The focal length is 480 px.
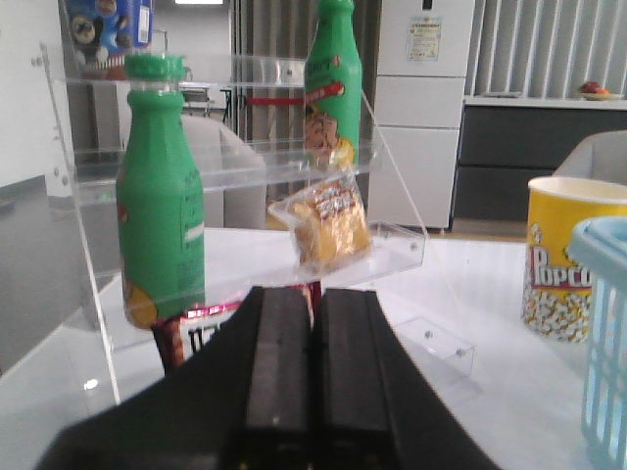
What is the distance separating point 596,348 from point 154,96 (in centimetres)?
39.1

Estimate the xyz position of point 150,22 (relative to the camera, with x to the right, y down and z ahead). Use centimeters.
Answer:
(-15.9, -18.5, 46.8)

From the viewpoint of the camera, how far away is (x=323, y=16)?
51.3cm

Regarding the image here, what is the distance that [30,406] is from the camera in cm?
44.1

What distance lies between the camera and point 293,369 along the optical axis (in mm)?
83

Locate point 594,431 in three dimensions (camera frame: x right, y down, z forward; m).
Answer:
(0.227, 0.177, 0.392)

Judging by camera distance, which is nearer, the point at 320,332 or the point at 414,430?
the point at 414,430

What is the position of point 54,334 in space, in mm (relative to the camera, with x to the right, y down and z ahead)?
(-302, 141, 562)

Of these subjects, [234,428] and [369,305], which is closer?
[234,428]

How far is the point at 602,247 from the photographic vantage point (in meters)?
0.347

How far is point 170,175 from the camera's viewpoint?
1.175 ft

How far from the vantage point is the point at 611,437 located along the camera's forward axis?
367 millimetres

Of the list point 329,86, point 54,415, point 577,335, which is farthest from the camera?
point 577,335

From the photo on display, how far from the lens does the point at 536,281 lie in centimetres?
58.8

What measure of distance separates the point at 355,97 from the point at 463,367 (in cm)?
31.7

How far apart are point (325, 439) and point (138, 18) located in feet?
1.540

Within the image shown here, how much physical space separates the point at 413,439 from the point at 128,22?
47.0 cm

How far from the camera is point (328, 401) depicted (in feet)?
0.245

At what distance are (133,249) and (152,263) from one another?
1.8 cm

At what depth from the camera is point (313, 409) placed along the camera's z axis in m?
0.075

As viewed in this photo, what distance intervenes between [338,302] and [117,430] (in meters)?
0.054

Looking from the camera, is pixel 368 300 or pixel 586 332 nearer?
pixel 368 300

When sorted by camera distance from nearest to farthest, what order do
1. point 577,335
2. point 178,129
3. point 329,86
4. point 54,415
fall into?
point 178,129 → point 54,415 → point 329,86 → point 577,335
